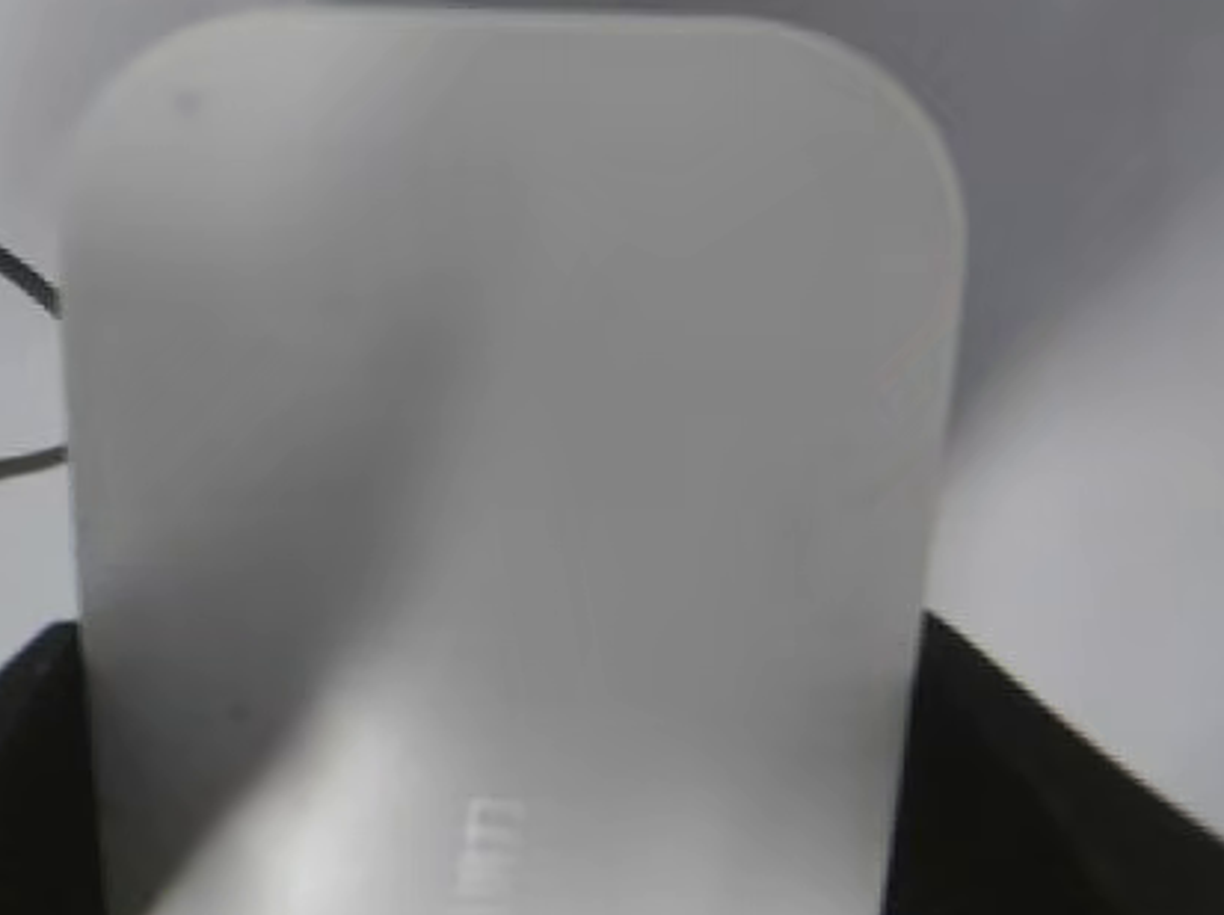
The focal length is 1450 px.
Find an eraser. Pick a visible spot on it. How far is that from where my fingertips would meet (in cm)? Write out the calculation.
Where the fingertips would meet: pixel (487, 712), depth ≈ 12.1 cm
Eraser: pixel (511, 463), depth ≈ 10.3 cm
Ahead = object depth − fingertip depth = 10.3 − 12.1 = -1.8 cm
Right of the fingertips ≈ 0.2 cm
Down from the fingertips ≈ -2.2 cm
Total distance = √(ahead² + right² + down²) = √((-1.8)² + 0.2² + (-2.2)²) = 2.8 cm
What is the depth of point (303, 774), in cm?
10.9
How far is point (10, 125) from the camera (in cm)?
16.2
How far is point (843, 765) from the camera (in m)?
0.108
